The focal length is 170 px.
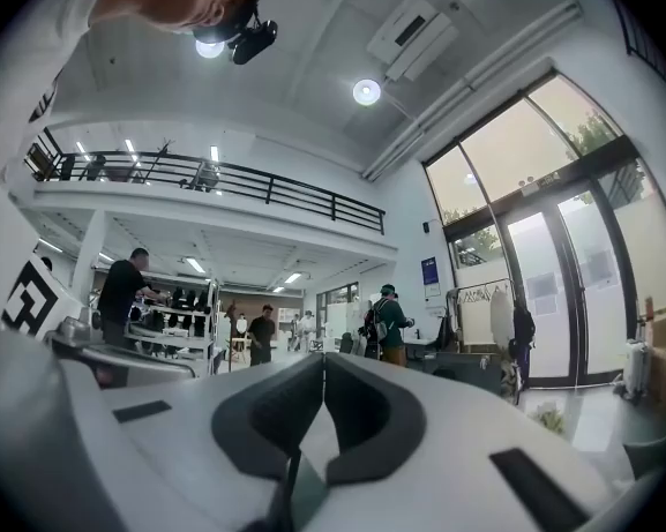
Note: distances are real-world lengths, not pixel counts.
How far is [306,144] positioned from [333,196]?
153.4 cm

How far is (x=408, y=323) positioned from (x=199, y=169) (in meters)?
4.216

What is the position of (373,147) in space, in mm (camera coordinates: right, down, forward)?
(1213, -3483, 4478)

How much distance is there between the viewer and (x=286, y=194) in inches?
119.87

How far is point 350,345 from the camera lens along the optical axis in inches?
141.06

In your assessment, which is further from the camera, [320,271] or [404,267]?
[320,271]

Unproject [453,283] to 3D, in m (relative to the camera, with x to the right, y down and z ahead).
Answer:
(2.048, 0.293, 2.653)

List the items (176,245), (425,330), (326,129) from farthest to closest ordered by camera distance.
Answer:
(326,129)
(176,245)
(425,330)

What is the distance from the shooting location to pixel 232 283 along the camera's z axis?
5935 millimetres

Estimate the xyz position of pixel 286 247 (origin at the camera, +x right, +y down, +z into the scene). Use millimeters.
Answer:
(-938, -376, 3449)

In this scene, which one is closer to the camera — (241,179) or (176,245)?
(241,179)

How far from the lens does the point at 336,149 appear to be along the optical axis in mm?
4008

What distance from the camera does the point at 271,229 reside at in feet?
8.312

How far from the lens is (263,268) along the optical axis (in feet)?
14.277

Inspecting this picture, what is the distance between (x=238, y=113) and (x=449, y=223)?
512.3 cm

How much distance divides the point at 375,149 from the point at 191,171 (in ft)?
15.662

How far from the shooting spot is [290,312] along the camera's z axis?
6.058m

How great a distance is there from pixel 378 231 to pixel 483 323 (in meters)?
2.760

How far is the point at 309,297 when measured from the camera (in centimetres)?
603.3

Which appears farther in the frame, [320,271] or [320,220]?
[320,271]

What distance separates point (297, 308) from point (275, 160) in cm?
481.7

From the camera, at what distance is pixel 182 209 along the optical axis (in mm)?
1940

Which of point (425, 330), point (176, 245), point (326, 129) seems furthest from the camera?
point (326, 129)
